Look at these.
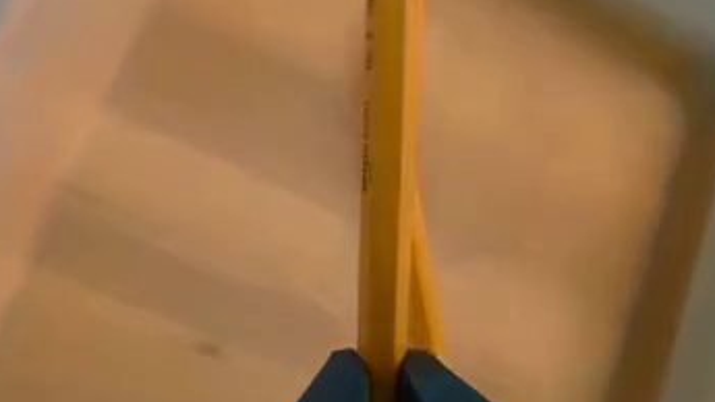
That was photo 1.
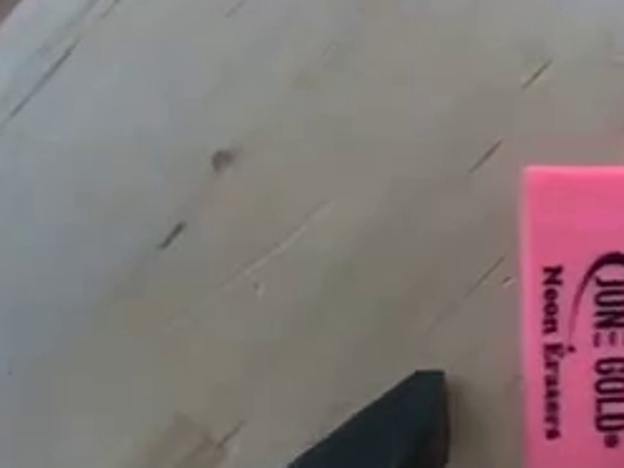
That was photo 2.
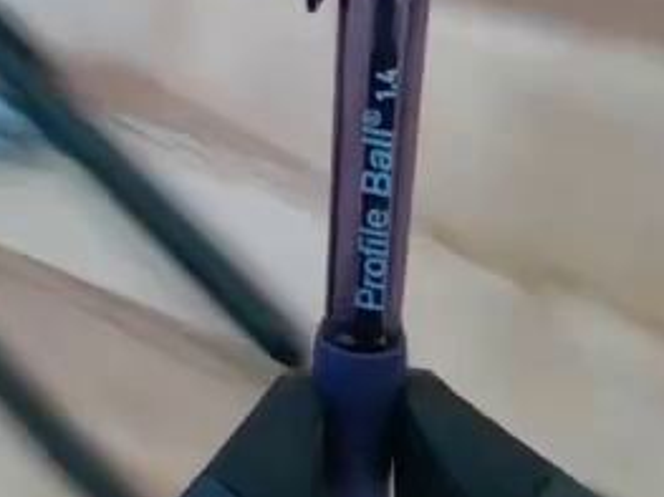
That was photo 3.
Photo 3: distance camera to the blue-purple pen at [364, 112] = 8.6 centimetres
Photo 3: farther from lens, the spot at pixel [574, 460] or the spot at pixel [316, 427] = the spot at pixel [574, 460]
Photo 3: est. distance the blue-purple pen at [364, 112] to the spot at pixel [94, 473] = 16.6 centimetres
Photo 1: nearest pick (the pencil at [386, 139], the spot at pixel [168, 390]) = the pencil at [386, 139]
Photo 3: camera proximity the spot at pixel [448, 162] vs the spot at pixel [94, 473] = the spot at pixel [448, 162]
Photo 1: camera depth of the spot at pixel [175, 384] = 16.8 centimetres
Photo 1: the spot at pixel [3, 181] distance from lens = 16.4 centimetres
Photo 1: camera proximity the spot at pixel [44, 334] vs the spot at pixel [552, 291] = the spot at pixel [44, 334]
